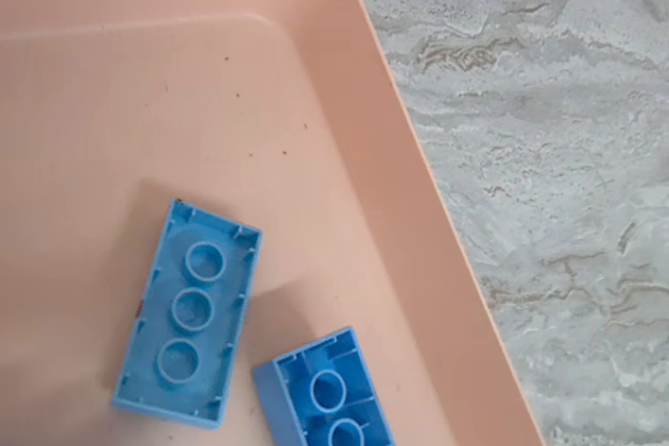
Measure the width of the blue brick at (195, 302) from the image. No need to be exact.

~3 cm.

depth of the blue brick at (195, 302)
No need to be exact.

~21 cm.

